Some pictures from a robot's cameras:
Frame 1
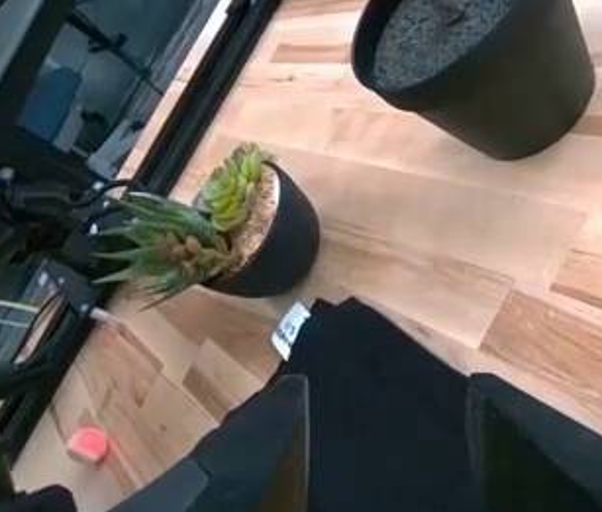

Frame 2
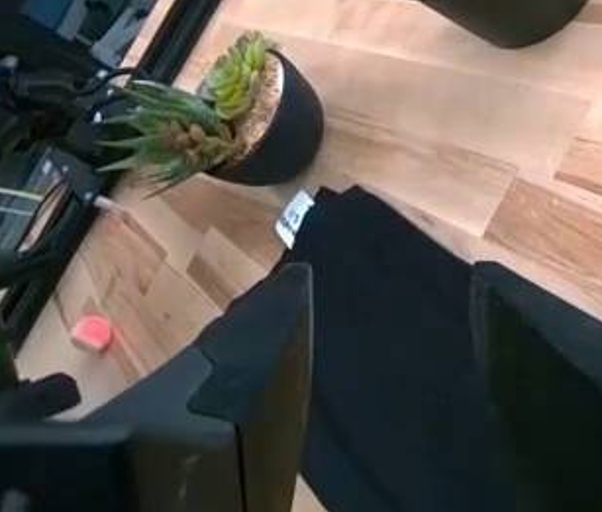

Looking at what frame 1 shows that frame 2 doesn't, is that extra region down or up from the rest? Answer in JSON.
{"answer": "up"}

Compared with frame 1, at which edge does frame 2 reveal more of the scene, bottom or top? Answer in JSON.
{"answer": "bottom"}

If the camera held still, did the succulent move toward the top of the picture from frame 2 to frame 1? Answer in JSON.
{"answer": "no"}

